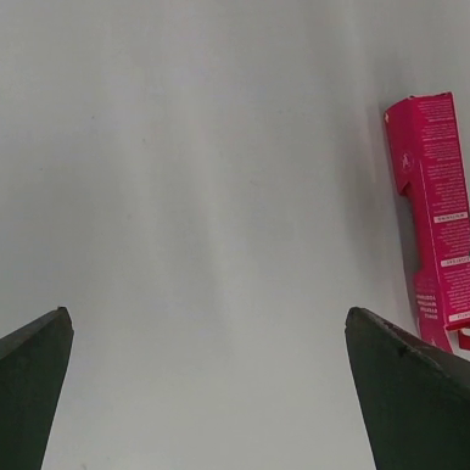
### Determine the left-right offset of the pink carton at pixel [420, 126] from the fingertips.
5.5 inches right

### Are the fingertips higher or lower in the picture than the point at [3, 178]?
lower

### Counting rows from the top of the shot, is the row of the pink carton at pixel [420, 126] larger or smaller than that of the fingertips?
smaller

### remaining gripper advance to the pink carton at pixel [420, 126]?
7.3 inches

